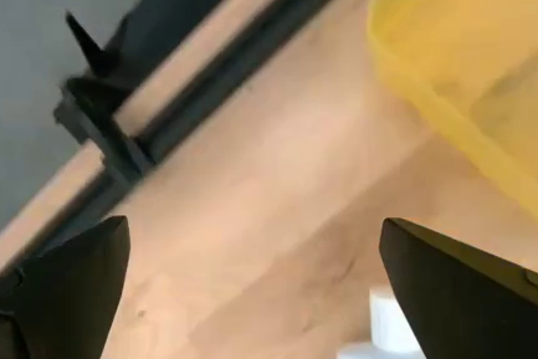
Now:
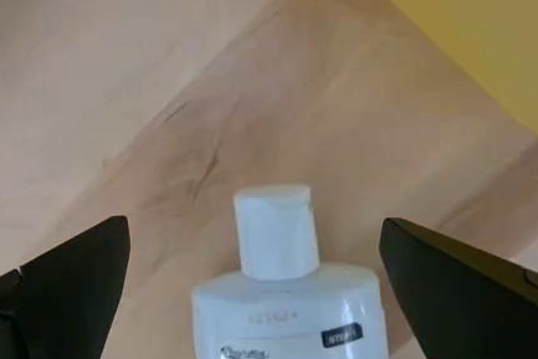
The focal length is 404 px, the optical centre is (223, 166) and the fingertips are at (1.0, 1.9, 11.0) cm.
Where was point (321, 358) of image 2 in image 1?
out of view
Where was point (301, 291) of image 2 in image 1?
out of view
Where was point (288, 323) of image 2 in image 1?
out of view
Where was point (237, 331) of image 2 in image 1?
out of view
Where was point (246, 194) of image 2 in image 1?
[378, 295]
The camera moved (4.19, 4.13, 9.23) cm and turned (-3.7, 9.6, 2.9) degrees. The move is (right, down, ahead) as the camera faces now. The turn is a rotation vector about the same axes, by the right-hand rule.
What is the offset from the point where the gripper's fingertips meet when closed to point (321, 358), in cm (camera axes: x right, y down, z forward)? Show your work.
In image 1: out of view, so can't triangulate
Depth by eye: about 13.4 cm
Right of the camera = (x - centre x) * depth / focal length = (321 - 223) * 13.4 / 404 = 3.3 cm
Down from the camera = (y - centre y) * depth / focal length = (358 - 166) * 13.4 / 404 = 6.4 cm
Offset = (right, down, depth) - fingertips = (3.3, 6.4, 13.4) - (1.0, 1.9, 11.0) = (2.3, 4.5, 2.4) cm
Between the fingers? no
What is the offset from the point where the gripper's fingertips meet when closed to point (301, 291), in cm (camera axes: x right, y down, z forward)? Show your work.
In image 1: out of view, so can't triangulate
Depth by eye: about 13.9 cm
Right of the camera = (x - centre x) * depth / focal length = (301 - 223) * 13.9 / 404 = 2.7 cm
Down from the camera = (y - centre y) * depth / focal length = (291 - 166) * 13.9 / 404 = 4.3 cm
Offset = (right, down, depth) - fingertips = (2.7, 4.3, 13.9) - (1.0, 1.9, 11.0) = (1.7, 2.4, 2.9) cm
Between the fingers? no
